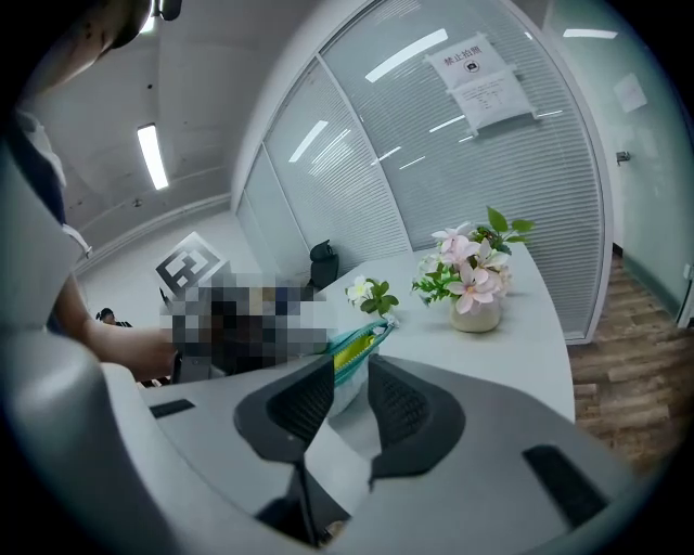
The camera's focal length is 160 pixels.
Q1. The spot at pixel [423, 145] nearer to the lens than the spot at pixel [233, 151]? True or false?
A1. true

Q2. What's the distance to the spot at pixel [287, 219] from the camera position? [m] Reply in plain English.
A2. It's about 1.76 m away.

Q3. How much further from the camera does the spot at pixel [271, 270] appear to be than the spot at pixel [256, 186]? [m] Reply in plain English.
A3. About 0.89 m further away.

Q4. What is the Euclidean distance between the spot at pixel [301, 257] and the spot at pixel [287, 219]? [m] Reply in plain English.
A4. 0.47 m

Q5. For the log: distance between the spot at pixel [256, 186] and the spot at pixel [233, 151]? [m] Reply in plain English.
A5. Somewhere around 0.91 m.

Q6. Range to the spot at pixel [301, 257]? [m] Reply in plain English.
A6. Somewhere near 1.91 m.

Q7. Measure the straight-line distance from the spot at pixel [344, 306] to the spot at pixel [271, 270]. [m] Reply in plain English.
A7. Just about 2.63 m.

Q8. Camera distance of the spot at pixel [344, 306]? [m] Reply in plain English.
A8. Approximately 0.64 m.

